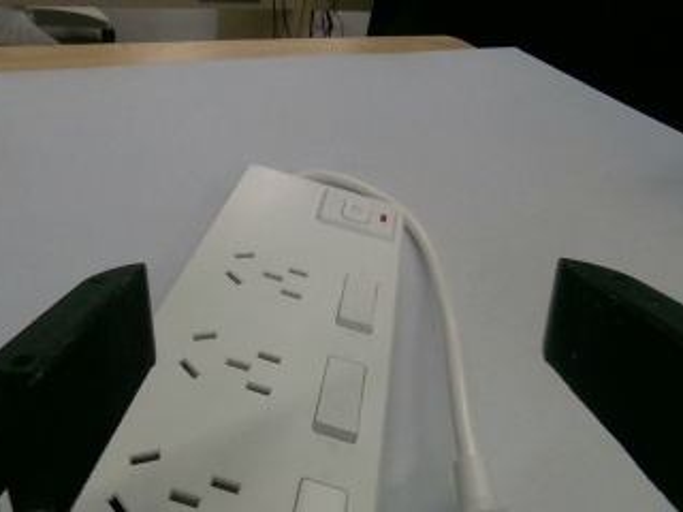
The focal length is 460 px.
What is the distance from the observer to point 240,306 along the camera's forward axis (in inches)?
6.66

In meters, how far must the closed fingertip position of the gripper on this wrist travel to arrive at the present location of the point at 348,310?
0.067

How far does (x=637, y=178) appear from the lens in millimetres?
407

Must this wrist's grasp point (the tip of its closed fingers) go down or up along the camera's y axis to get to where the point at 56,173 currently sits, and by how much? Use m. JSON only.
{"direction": "up", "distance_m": 0.052}

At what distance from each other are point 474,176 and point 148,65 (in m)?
0.266

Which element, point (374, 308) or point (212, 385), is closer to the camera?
point (212, 385)

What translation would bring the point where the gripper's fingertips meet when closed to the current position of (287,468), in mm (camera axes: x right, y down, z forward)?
(-15, 53, 17)

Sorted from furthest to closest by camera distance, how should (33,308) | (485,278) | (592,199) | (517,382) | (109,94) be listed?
(592,199)
(109,94)
(485,278)
(517,382)
(33,308)

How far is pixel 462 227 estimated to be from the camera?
0.951 feet

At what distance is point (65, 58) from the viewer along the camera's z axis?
0.364 metres

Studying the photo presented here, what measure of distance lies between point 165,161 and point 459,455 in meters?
0.218

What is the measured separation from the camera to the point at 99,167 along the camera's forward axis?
24.8cm

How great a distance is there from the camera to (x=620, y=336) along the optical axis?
8.4 centimetres

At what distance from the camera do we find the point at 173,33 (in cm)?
189.7

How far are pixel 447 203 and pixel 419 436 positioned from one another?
0.168m

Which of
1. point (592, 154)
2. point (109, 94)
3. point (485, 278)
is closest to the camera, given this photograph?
point (485, 278)

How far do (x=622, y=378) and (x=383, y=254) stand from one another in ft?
0.439

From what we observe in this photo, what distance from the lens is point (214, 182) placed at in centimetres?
26.2

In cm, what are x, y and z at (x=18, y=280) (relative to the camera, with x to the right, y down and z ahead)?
(-13.5, 1.0, 18.1)

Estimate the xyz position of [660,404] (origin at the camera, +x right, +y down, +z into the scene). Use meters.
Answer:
(0.050, 0.023, 0.077)

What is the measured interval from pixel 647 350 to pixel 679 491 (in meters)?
0.021

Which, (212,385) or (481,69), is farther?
(481,69)

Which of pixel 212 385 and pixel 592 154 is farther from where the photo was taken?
pixel 592 154

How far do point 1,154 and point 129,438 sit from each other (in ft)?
0.651

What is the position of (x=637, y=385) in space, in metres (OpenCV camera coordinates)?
(0.049, 0.021, 0.081)

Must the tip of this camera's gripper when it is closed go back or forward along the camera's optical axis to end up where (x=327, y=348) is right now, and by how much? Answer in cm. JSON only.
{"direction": "forward", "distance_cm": 5.2}

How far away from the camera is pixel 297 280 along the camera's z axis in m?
0.186
